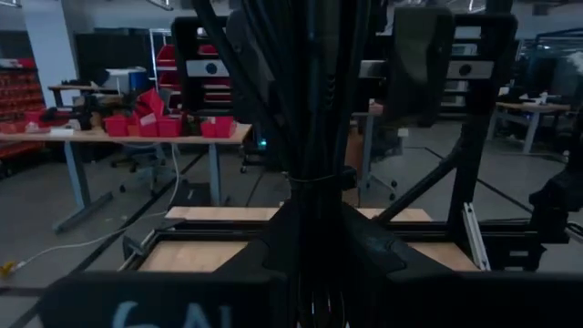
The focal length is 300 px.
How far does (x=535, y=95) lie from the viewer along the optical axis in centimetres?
470.6

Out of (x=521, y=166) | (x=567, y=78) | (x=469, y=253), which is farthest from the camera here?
(x=567, y=78)

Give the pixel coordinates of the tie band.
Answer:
(313, 179)

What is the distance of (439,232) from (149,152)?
325.5cm

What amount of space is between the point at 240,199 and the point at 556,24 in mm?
5661

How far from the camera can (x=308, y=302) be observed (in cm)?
9.4

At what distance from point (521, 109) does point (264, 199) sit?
13.841 ft

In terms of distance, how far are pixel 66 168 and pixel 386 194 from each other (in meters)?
4.124

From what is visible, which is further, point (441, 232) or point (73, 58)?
point (73, 58)

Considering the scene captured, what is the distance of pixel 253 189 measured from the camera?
328.1 centimetres

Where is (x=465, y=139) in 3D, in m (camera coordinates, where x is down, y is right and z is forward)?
(-0.060, 0.384, 0.653)

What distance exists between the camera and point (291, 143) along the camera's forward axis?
9.1 cm

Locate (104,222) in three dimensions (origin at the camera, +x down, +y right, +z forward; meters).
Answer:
(0.498, -1.682, 2.599)

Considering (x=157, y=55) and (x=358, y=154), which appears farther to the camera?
(x=157, y=55)

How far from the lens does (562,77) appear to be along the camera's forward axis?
4614mm

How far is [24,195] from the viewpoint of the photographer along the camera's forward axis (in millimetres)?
3102

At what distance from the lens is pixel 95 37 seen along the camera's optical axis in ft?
14.550

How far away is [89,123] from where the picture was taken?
240.7 cm
